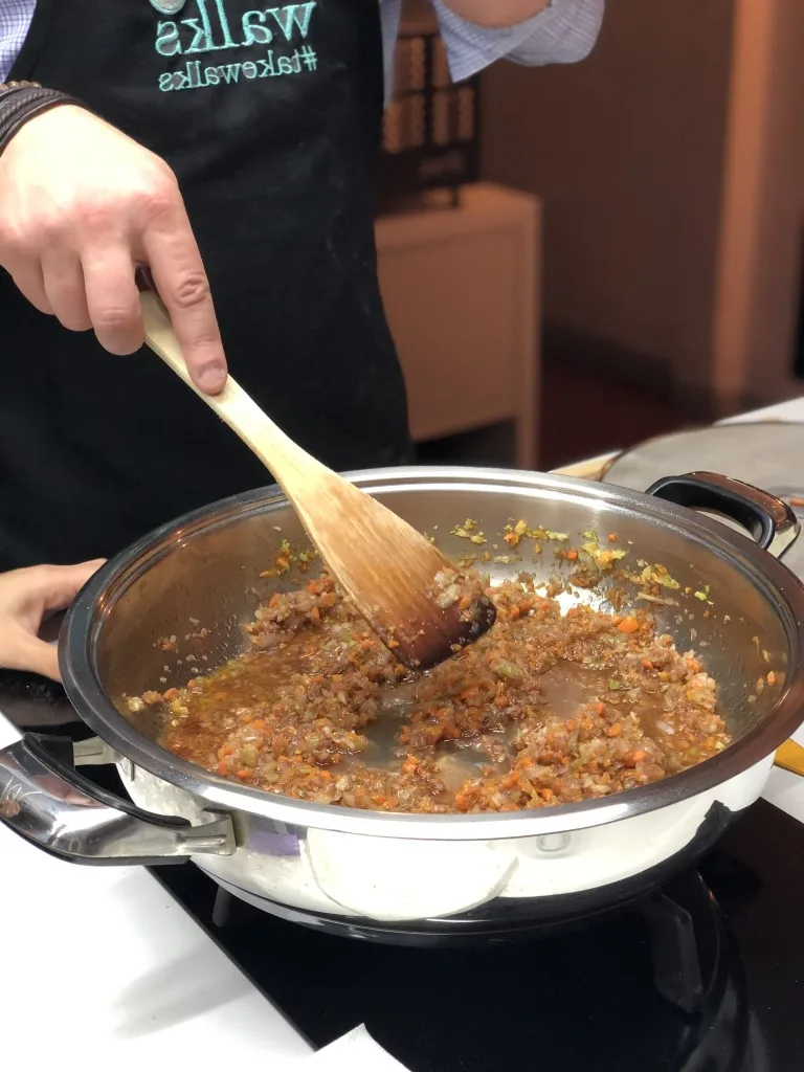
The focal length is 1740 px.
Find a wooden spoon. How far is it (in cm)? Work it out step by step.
Pixel: (352, 530)
Edges: (142, 292), (461, 645)
Size in pixels = √((461 − 142)² + (645 − 292)²) = 476 px
Actual size ≈ 22.3 cm
Distance from the camera = focal length × actual size ÷ size in pixels = 1740 × 22.3 ÷ 476 = 81.5 cm
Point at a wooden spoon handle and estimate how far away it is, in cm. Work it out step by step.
Pixel: (227, 400)
Edges: (139, 295), (305, 473)
Size in pixels = √((305 − 139)² + (473 − 295)²) = 243 px
Actual size ≈ 11.3 cm
Distance from the camera = focal length × actual size ÷ size in pixels = 1740 × 11.3 ÷ 243 = 80.9 cm
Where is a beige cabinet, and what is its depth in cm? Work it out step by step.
Pixel: (466, 313)
Edges: (464, 191), (520, 465)
Size in pixels = √((520 − 464)² + (465 − 191)²) = 280 px
Actual size ≈ 30.2 cm
Distance from the camera = focal length × actual size ÷ size in pixels = 1740 × 30.2 ÷ 280 = 187.7 cm
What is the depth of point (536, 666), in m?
0.87
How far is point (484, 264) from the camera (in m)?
1.85
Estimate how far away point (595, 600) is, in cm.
91.7
